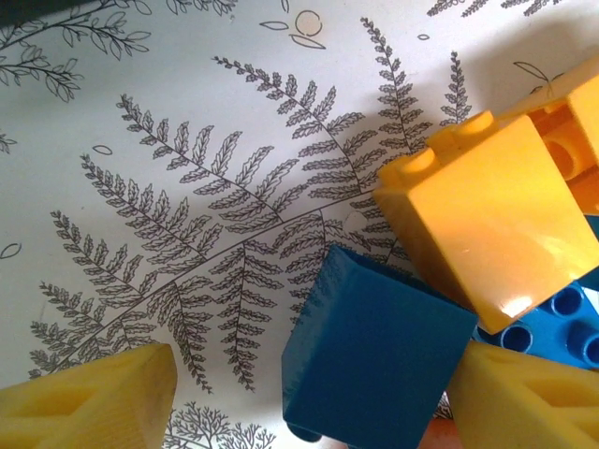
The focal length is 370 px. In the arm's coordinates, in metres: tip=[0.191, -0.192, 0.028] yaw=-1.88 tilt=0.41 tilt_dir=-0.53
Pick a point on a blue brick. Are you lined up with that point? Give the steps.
Blue brick: pixel (377, 343)
Spot straight below the gripper: (309, 358)
Error right in the picture: about 0.013 m
Error up in the picture: about 0.009 m
Picture right, in the arm's axes = (cos(yaw), sin(yaw)) = (cos(-1.88), sin(-1.88)) = (-0.304, -0.953)
Picture up, in the arm's axes = (-sin(yaw), cos(yaw)) = (0.953, -0.304)
Move = error right * picture right + error up * picture up = 0.013 * (-0.304, -0.953) + 0.009 * (0.953, -0.304) = (0.005, -0.015) m
Goal = tip + move = (0.191, -0.192) + (0.005, -0.015) = (0.196, -0.207) m
Distance to move = sqrt(0.005^2 + (-0.015)^2) = 0.016 m
Lined up (within 0.02 m)? 0.016 < 0.02, so yes
